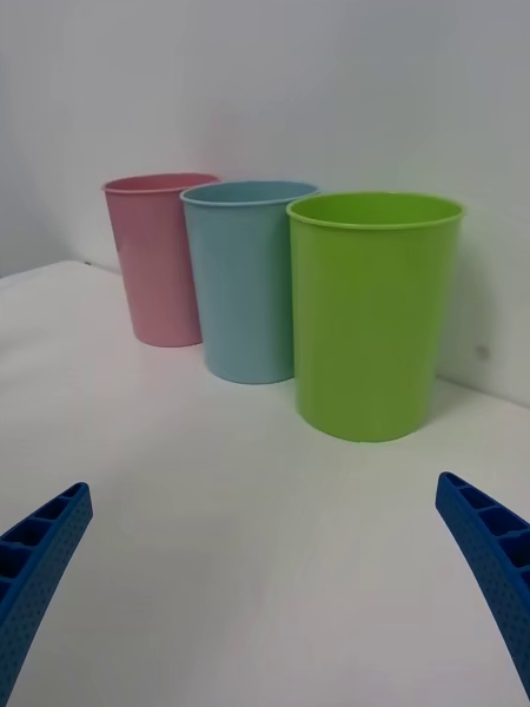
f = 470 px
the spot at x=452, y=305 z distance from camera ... 53.4 cm
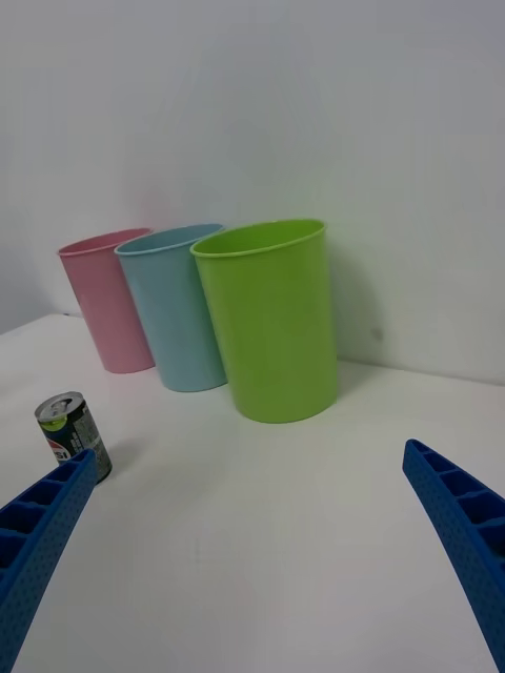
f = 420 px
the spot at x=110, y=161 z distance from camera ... 74.7 cm
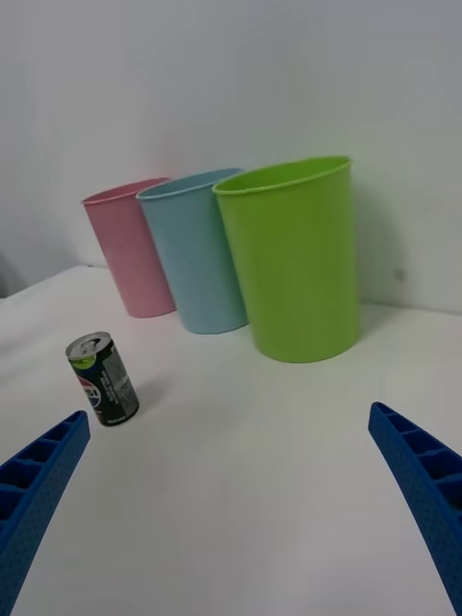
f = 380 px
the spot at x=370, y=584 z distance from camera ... 24.7 cm
